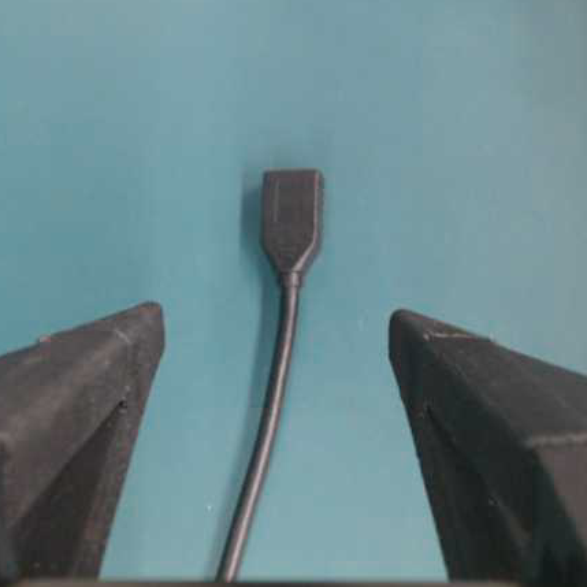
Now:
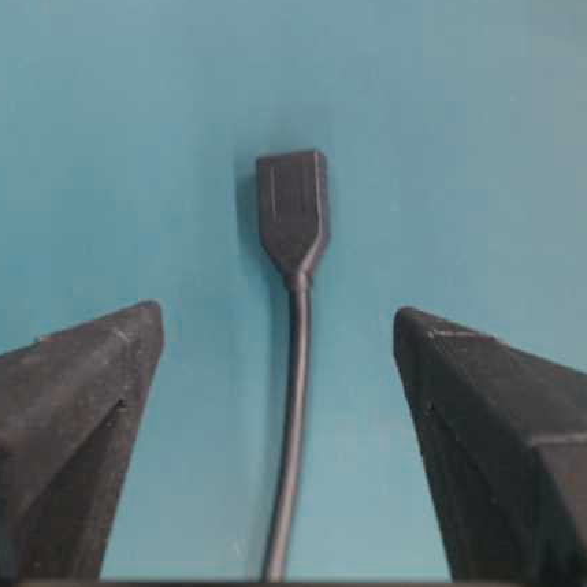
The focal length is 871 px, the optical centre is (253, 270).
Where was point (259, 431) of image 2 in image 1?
[241, 413]
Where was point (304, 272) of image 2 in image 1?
[296, 273]
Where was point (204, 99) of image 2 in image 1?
[221, 116]
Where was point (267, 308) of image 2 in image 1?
[259, 304]
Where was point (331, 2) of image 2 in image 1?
[340, 46]
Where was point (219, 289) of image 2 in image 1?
[218, 283]
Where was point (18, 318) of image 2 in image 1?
[33, 292]
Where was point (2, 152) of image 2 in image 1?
[34, 144]
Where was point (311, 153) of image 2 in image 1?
[312, 173]
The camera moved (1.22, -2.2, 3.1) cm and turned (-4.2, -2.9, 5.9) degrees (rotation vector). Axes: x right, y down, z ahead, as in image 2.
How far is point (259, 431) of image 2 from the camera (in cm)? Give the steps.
Same point in image 1: (241, 413)
Lens distortion: small
Without the rotation = (241, 413) rotated by (4.2, 2.9, -5.9) degrees = (296, 347)
Parallax in y = 347 - 431 = -84 px
Pixels from centre = 347 - 270 = 77 px
Depth = (focal length * move down - pixels from centre * move ahead) / parallax = (871 * (-2.2) - 77 * 3.1) / (-84) = (-1916.2 - 238.7) / (-84) = -2154.9 / (-84) = 25.7 cm
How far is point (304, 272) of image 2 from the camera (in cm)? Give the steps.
Same point in image 1: (296, 273)
Lens distortion: small
Without the rotation = (296, 273) rotated by (4.2, 2.9, -5.9) degrees = (337, 202)
Parallax in y = 202 - 272 = -70 px
Pixels from centre = 202 - 270 = -68 px
Depth = (focal length * move down - pixels from centre * move ahead) / parallax = (871 * (-2.2) - (-68) * 3.1) / (-70) = (-1916.2 - (-210.8)) / (-70) = -1705.4 / (-70) = 24.4 cm
